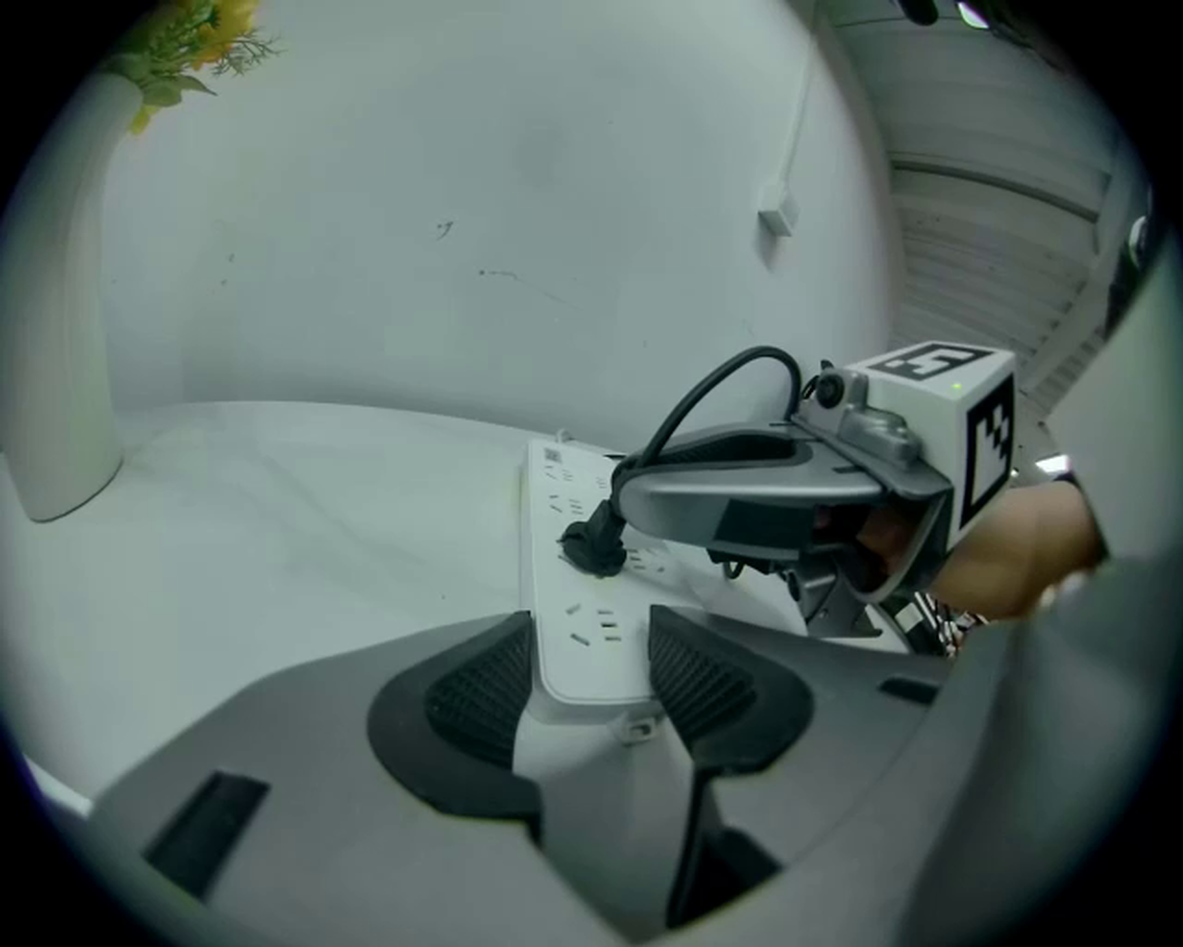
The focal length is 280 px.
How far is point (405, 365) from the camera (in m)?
0.28
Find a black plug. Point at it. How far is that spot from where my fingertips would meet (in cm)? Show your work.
Where the fingertips would meet: at (610, 602), depth ≈ 11.0 cm
Black plug: at (594, 548), depth ≈ 12.0 cm
Ahead = object depth - fingertip depth = 12.0 - 11.0 = 1.0 cm
Right of the fingertips ≈ -0.7 cm
Down from the fingertips ≈ -2.0 cm
Distance = √(ahead² + right² + down²) = √(1.0² + (-0.7)² + (-2.0)²) = 2.3 cm
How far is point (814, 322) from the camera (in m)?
0.67
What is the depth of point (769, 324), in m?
0.56
